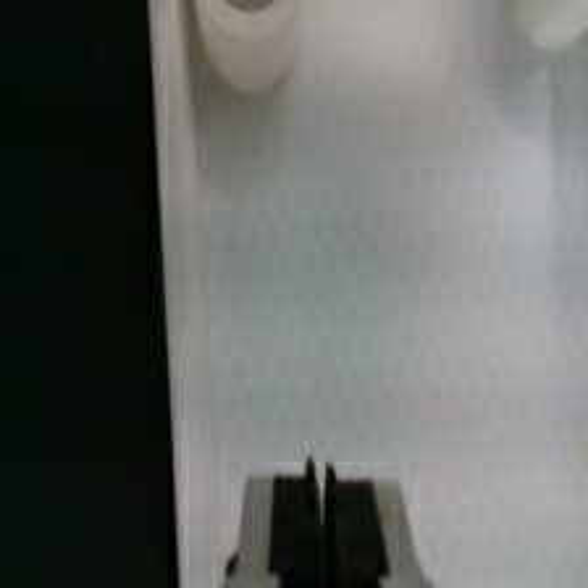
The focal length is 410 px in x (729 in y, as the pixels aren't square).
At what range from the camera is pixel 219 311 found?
0.455ft

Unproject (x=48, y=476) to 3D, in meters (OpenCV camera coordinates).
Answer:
(-0.080, 0.034, 0.134)

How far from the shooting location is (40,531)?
0.133m

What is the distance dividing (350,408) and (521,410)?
0.060 metres

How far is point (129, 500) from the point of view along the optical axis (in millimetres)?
135

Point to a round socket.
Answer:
(250, 32)

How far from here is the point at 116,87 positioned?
14.0 centimetres

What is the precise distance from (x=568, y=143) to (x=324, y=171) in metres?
0.088

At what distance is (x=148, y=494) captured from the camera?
0.136 m

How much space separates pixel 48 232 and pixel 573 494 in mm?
185

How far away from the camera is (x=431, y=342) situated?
0.144 meters

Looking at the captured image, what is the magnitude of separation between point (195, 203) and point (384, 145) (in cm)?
6.6

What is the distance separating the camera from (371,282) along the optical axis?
0.469 ft

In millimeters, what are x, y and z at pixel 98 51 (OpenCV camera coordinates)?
(-67, -45, 139)

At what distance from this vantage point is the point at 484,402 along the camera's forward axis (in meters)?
0.144
